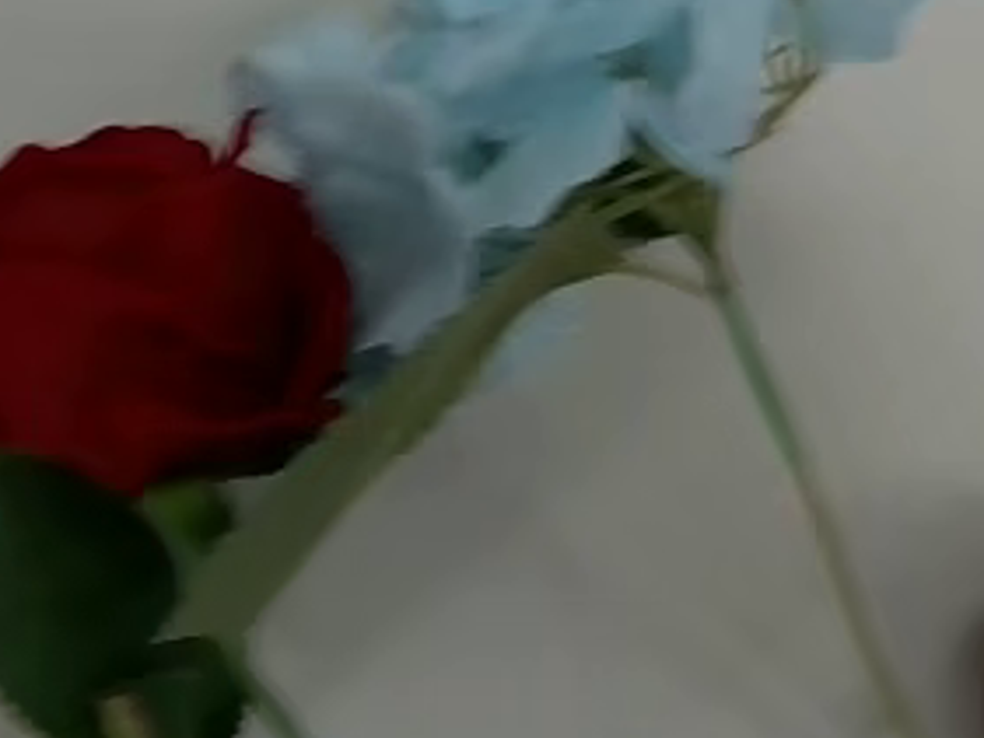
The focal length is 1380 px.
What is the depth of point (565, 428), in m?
0.34
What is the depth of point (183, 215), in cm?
22.7
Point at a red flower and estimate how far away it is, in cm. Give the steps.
Location: (124, 313)
Edges: (91, 476), (141, 130)
Apparent size = √((141 - 91)² + (476 - 130)²) = 350 px
Physical size ≈ 5.9 cm
Distance from the camera = focal length · physical size / apparent size = 1380 · 5.9 / 350 = 23.3 cm
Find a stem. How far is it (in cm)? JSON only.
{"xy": [719, 281], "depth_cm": 33.5}
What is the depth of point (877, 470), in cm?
38.6
